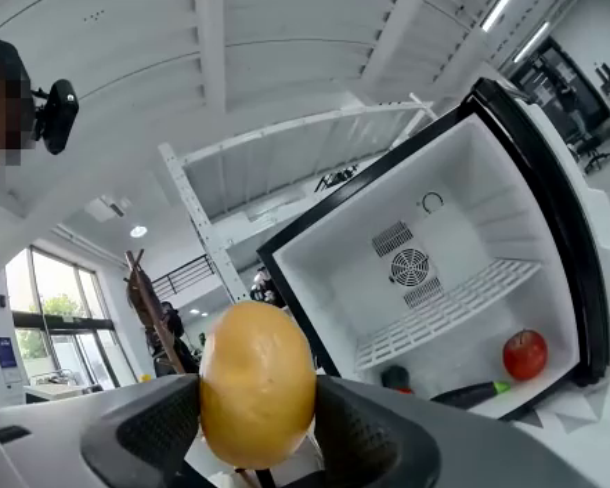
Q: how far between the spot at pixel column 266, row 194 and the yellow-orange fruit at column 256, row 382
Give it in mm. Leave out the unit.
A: 1441
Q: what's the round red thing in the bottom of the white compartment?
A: It looks like a red apple.
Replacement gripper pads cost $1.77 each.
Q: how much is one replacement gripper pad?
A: One replacement gripper pad costs $1.77.
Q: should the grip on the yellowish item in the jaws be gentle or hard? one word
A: Gentle
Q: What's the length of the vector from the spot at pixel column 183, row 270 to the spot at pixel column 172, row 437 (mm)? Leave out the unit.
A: 6445
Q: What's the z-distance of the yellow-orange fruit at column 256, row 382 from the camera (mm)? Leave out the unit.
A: 83
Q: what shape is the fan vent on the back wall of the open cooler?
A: round
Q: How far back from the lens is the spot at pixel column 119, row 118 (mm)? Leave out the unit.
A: 1066
